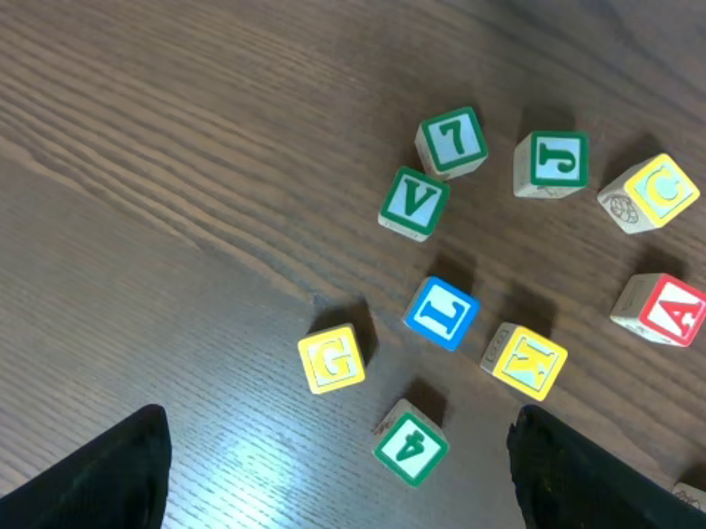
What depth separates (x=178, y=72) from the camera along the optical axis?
29.8 cm

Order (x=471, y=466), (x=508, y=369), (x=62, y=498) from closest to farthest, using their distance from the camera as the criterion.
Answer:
1. (x=62, y=498)
2. (x=508, y=369)
3. (x=471, y=466)

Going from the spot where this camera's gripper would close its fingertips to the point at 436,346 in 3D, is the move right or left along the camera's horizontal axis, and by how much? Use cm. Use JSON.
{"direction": "right", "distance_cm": 5.3}

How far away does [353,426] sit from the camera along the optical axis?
28.2 centimetres

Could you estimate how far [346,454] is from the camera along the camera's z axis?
0.923 ft

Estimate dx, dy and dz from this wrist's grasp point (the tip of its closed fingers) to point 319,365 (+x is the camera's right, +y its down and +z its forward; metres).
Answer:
(-0.013, 0.020, 0.160)

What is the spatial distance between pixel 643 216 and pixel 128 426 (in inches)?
10.50

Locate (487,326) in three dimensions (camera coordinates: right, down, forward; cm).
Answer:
(7.9, 3.7, 28.4)

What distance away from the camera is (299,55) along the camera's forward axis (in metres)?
0.296

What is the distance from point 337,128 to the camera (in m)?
0.293

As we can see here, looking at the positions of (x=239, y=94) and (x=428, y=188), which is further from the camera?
(x=239, y=94)

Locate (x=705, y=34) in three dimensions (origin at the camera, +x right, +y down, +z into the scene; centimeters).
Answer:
(21.0, -13.7, 29.0)

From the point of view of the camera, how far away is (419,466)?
0.821 ft

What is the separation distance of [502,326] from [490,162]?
98 mm

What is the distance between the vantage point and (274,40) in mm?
297

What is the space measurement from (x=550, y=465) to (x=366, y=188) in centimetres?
22.6

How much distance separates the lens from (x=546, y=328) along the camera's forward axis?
283 millimetres

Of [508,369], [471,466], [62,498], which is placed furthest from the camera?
[471,466]

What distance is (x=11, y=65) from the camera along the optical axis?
0.301m

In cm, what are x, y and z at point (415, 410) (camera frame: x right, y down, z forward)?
(3.4, 8.1, 26.6)

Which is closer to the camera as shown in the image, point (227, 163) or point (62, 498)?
point (62, 498)

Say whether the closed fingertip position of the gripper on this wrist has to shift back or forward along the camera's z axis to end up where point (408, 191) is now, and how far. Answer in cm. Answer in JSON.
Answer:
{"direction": "forward", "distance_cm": 16.4}

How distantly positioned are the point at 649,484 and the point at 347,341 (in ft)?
0.638

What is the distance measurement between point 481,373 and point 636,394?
8.9 cm

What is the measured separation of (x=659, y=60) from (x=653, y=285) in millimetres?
140

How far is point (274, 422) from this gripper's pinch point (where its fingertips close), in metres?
0.202

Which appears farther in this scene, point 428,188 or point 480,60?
point 480,60
